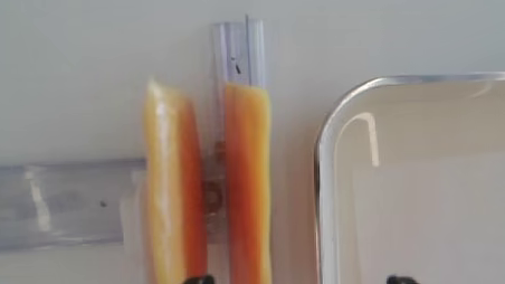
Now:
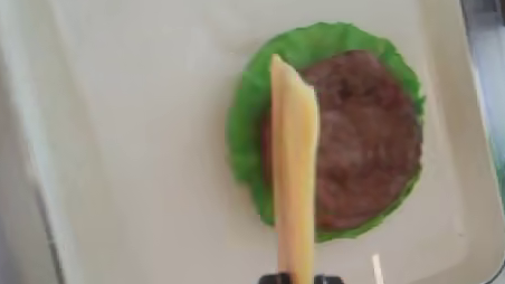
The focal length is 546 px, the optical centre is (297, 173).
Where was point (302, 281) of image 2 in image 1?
moved
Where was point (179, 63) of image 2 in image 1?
out of view
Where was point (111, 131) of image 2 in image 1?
out of view
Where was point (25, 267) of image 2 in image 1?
out of view
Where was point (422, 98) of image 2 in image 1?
out of view
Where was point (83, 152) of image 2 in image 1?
out of view
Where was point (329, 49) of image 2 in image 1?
out of view
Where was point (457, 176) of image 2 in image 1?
out of view
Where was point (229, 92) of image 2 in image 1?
out of view
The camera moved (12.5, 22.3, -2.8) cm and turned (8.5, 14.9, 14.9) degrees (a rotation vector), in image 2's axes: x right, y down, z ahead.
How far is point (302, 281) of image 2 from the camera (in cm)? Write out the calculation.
Match in image 1: it moved, so can't triangulate
Estimated depth ≈ 9.8 cm
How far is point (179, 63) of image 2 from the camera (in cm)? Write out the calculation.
Match in image 1: out of view, so can't triangulate
Estimated depth ≈ 28.8 cm
